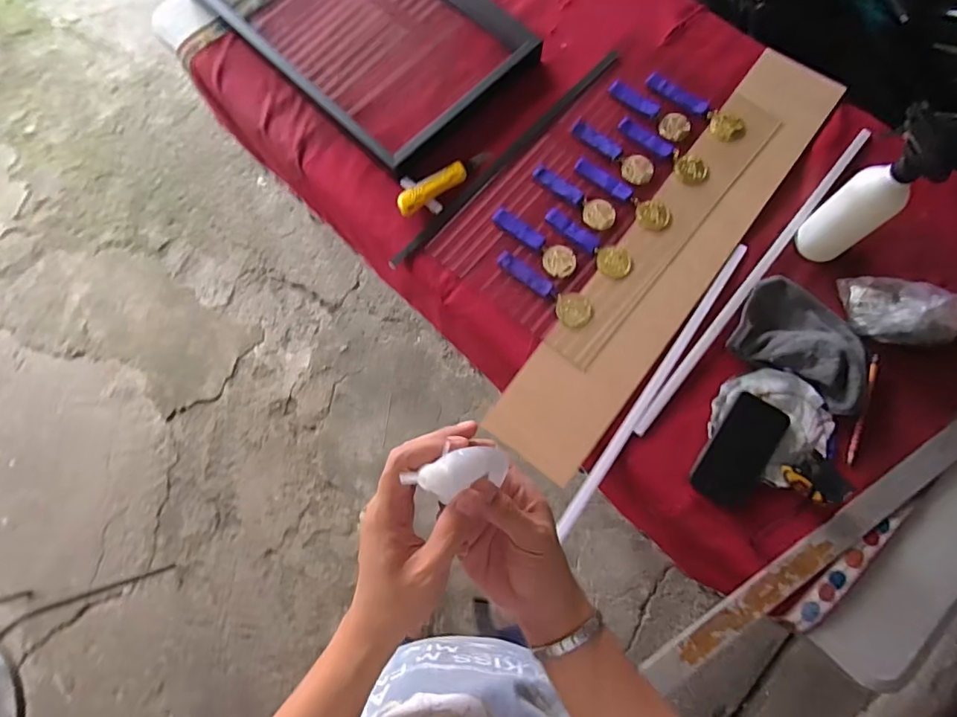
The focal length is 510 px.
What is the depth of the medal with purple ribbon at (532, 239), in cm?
78.1
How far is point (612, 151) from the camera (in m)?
0.801
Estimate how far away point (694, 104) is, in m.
0.825
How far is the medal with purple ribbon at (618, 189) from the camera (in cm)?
79.3
